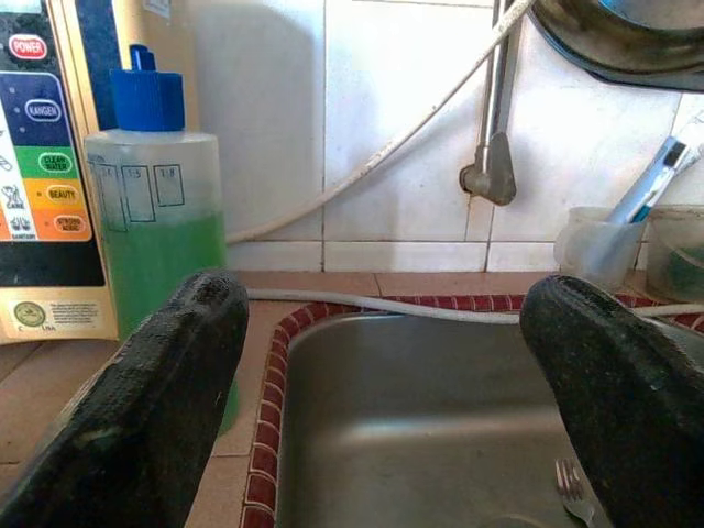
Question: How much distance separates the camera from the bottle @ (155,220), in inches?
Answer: 8 in

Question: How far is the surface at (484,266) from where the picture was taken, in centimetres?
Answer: 51 cm

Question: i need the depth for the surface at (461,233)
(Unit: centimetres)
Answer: 50 cm

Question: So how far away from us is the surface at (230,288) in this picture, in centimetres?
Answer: 9 cm

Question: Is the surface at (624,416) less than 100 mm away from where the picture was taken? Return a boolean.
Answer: True

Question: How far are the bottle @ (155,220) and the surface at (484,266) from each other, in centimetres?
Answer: 40 cm

